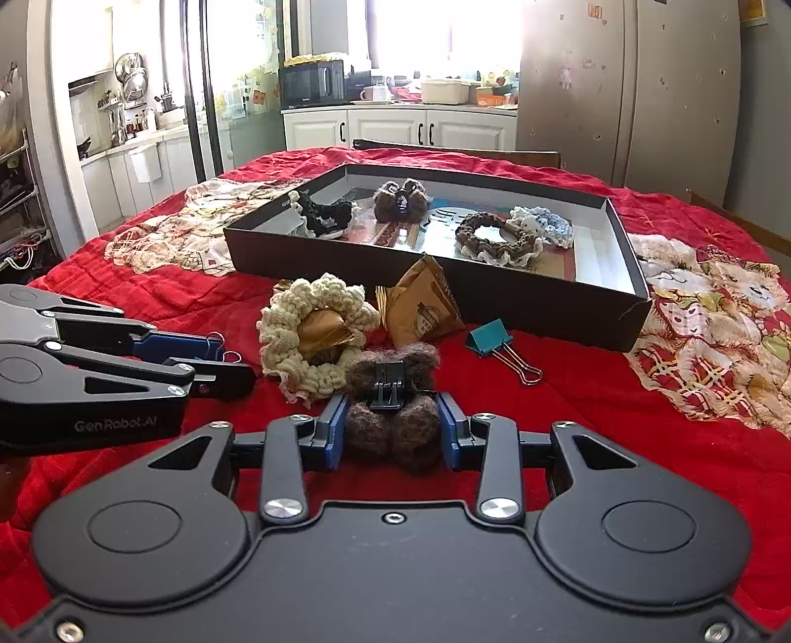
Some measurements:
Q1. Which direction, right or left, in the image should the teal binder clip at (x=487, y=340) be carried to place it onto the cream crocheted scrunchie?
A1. left

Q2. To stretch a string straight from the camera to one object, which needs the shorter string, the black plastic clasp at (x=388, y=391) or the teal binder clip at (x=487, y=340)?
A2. the black plastic clasp

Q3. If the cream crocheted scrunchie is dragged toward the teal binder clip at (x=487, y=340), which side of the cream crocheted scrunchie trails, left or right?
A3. left

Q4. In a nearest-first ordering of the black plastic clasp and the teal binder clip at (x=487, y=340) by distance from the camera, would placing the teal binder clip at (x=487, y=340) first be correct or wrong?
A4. wrong

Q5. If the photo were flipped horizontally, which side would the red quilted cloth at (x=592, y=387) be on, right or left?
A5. left

